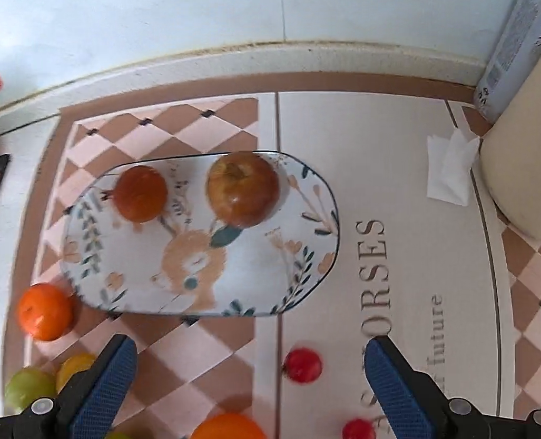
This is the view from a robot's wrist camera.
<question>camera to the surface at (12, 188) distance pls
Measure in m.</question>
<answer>The camera is separated from the surface at (12, 188) by 0.364m.</answer>
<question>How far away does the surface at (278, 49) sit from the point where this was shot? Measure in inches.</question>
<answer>The z-distance from the camera to the surface at (278, 49) is 14.1in.</answer>
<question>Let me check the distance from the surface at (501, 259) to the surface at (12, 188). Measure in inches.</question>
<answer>The distance from the surface at (501, 259) to the surface at (12, 188) is 25.0in.</answer>
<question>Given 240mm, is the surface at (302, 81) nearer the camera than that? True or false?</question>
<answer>False.</answer>
